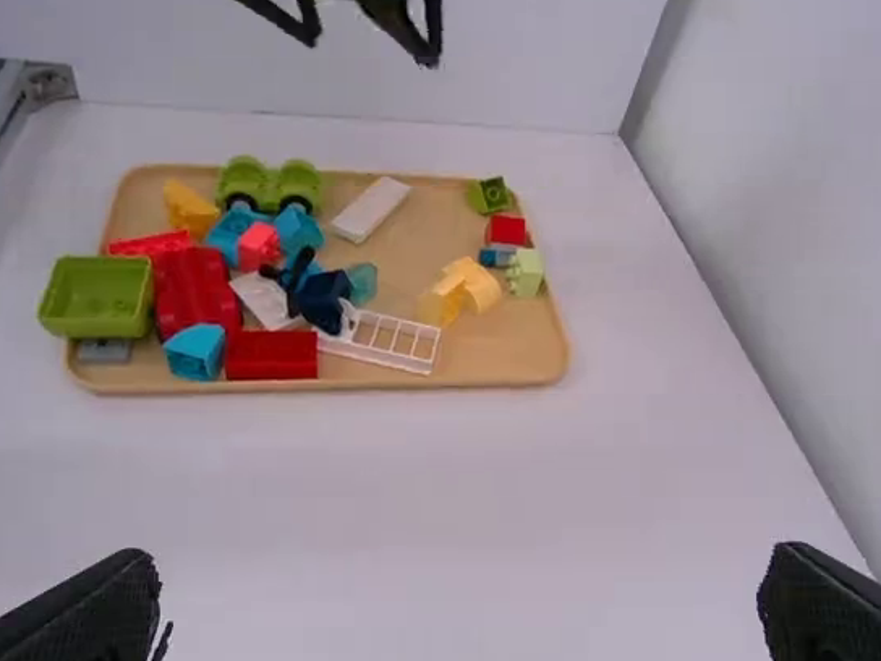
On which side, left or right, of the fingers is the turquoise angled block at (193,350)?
Left.

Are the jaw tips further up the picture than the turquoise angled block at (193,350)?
No.

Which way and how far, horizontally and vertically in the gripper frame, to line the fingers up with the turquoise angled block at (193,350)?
7.3 inches to the left and 4.6 inches down.

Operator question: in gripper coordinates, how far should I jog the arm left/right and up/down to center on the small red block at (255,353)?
5.8 inches to the left and 5.0 inches down.

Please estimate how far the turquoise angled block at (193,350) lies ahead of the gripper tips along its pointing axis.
12.5 inches.

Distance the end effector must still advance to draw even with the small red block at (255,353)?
13.1 inches.

